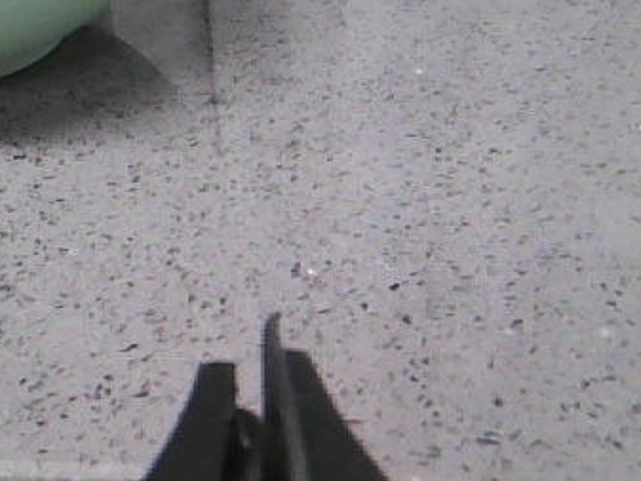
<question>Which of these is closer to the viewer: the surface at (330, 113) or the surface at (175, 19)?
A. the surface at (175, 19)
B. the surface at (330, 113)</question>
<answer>B</answer>
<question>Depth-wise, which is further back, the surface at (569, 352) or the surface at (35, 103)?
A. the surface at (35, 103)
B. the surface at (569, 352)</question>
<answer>A</answer>
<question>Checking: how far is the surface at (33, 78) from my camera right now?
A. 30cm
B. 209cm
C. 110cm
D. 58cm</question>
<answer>A</answer>
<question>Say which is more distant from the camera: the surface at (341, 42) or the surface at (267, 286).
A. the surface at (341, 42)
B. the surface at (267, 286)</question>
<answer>A</answer>
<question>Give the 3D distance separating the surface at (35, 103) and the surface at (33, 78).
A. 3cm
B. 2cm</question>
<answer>B</answer>
